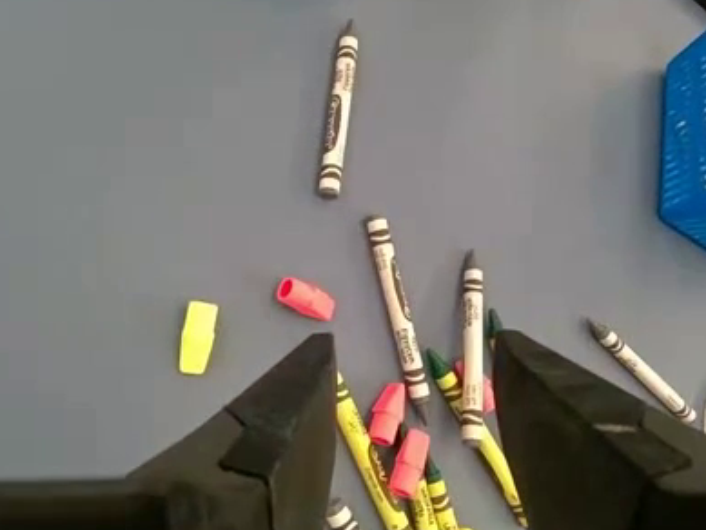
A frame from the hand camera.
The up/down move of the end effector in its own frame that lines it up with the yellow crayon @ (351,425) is 7.7 cm down.
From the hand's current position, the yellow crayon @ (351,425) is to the left.
